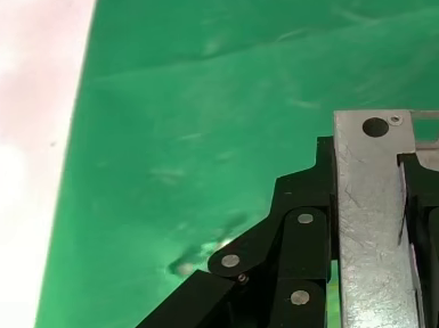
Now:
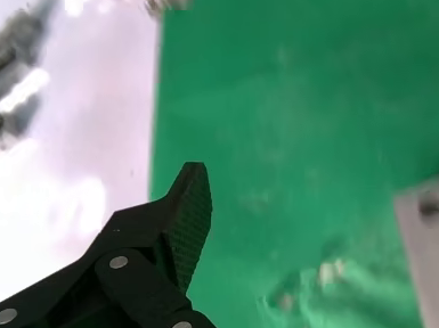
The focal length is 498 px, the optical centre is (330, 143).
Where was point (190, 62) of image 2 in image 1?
[122, 38]
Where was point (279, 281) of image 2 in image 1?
[182, 250]
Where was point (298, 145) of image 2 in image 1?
[215, 127]
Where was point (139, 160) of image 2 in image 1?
[61, 131]
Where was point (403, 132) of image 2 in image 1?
[312, 125]
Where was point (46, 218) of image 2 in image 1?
out of view
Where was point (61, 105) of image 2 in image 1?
out of view
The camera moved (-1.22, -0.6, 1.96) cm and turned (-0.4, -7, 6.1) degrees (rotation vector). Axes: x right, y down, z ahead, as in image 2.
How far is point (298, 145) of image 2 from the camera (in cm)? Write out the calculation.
In image 1: (215, 127)
Lens distortion: small
Corrected for the turn = (215, 127) rotated by (0.4, 7, -6.1) degrees = (276, 133)
Shift in x = 276 - 298 = -22 px
Pixels from centre = 276 - 330 = -54 px
Depth = (focal length * move right - pixels from centre * move ahead) / shift = (498 * (-1.22) - (-54) * 1.96) / (-22) = (-607.56 - (-105.84)) / (-22) = -501.72 / (-22) = 22.8 cm
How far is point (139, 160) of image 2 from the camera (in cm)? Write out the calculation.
In image 1: (61, 131)
Lens distortion: small
Corrected for the turn = (61, 131) rotated by (0.4, 7, -6.1) degrees = (135, 152)
Shift in y = 152 - 160 = -8 px, too small to triangulate
Estimated depth ~ 44.7 cm
